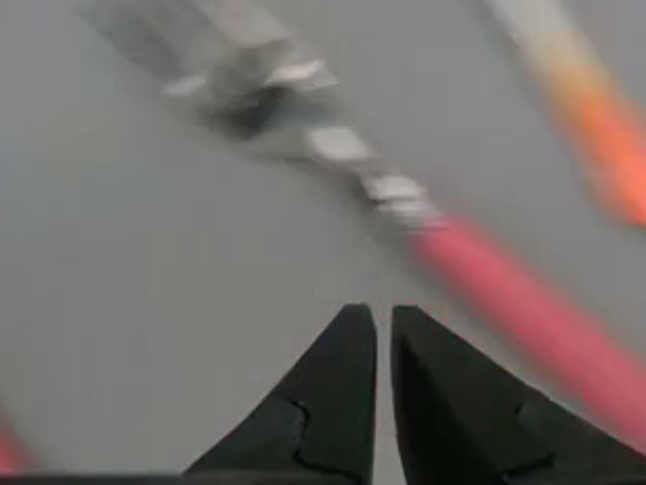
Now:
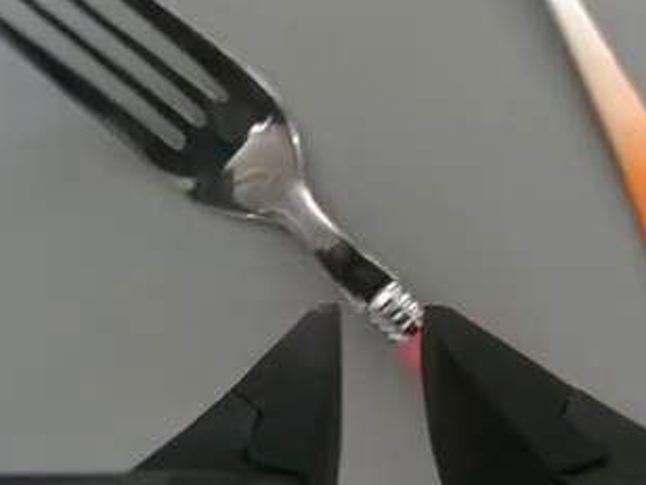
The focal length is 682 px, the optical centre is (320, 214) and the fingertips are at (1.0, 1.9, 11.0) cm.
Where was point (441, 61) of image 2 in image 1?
[420, 35]
